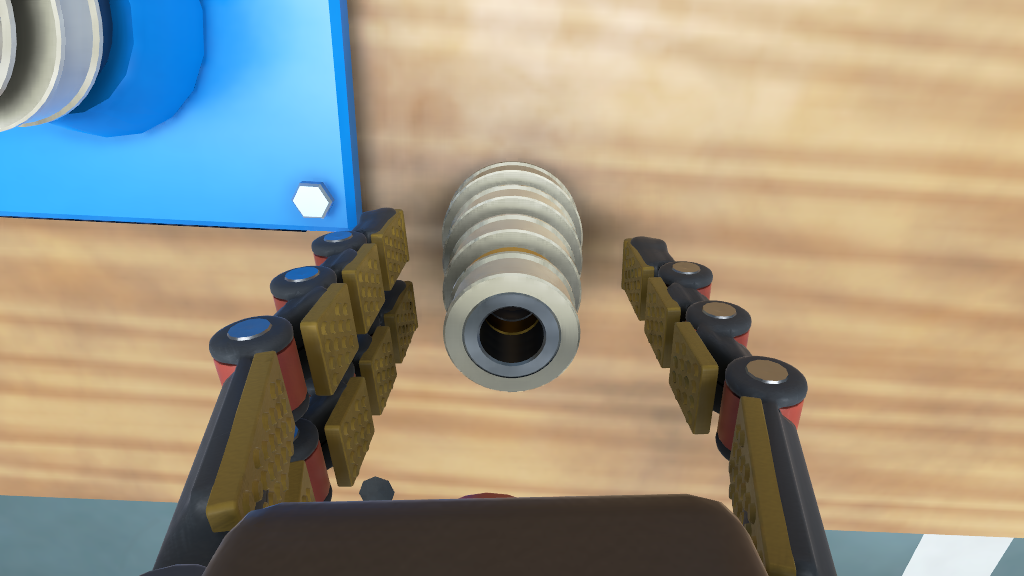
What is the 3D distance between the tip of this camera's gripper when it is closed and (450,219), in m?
0.049

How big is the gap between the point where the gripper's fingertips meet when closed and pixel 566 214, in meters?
0.038

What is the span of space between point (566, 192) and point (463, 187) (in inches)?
1.58

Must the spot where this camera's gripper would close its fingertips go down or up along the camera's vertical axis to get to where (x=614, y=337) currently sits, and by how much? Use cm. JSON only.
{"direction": "down", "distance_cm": 2.2}

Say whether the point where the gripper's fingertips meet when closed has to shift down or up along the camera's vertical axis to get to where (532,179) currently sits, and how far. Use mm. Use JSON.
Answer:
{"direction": "up", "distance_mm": 40}

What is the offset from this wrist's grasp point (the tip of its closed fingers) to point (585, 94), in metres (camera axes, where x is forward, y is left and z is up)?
(0.029, -0.026, 0.072)

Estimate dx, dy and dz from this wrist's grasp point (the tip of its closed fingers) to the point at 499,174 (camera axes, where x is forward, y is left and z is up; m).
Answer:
(0.026, 0.006, 0.041)

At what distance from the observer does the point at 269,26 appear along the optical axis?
0.177 m

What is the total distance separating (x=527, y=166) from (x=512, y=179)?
0.57 inches

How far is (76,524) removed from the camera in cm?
149.3

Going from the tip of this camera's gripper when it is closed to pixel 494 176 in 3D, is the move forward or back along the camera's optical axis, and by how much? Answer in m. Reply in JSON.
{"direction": "forward", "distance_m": 0.026}

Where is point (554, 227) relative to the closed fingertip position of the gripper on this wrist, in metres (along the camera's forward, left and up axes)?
(0.009, -0.013, 0.020)

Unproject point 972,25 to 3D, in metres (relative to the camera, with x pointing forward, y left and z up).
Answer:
(0.187, -0.160, 0.091)

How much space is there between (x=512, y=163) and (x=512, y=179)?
1.4 cm

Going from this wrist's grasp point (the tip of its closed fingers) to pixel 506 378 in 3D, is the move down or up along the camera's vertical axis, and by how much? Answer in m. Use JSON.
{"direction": "down", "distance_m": 0.024}

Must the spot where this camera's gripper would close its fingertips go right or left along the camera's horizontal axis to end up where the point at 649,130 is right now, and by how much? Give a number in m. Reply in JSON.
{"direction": "right", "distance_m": 0.051}

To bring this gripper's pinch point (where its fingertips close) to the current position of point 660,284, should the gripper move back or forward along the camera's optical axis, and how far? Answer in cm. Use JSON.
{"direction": "back", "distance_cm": 2.2}

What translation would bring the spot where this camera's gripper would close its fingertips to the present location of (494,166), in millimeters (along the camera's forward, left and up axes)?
(38, 8, 47)

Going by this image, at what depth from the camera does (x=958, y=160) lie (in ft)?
0.680

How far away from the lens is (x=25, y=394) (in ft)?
0.848
